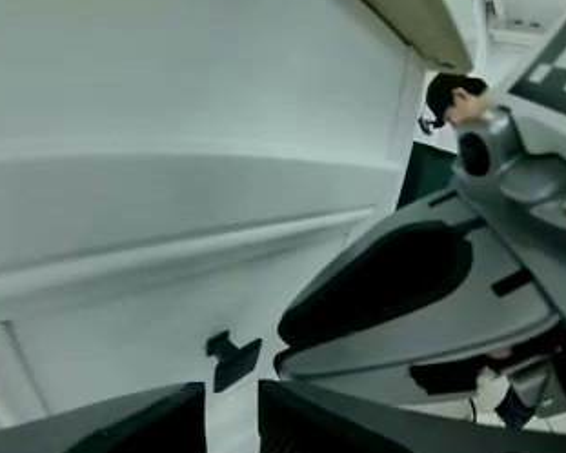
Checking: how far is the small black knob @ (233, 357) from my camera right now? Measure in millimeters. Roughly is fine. 141 mm
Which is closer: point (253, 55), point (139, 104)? point (139, 104)
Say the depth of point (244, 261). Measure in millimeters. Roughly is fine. 129 mm
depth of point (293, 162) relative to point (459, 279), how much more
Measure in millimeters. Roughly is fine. 31 mm
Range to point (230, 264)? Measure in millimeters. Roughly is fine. 122 mm
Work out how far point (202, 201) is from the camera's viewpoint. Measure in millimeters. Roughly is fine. 96 mm
